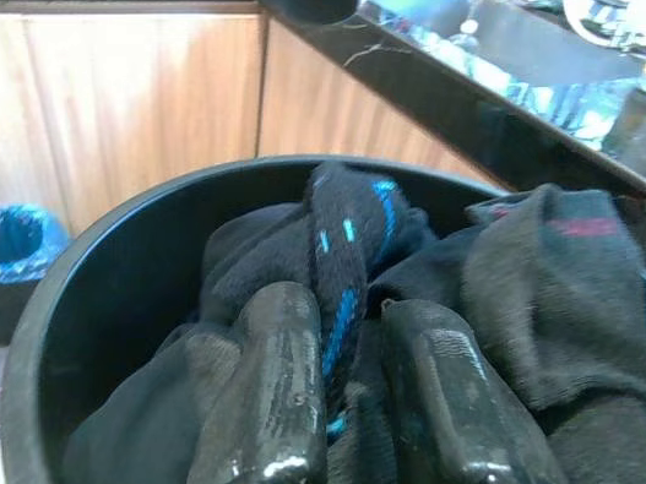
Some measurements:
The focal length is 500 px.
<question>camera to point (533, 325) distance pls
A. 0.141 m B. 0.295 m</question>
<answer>A</answer>
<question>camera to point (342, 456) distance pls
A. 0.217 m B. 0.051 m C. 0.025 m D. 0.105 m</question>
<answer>D</answer>
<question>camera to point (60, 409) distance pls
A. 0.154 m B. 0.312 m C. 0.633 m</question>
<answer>A</answer>
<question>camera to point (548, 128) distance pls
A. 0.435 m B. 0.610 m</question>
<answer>B</answer>
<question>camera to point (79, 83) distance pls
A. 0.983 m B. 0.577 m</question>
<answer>A</answer>
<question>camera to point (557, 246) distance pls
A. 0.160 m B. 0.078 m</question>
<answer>A</answer>
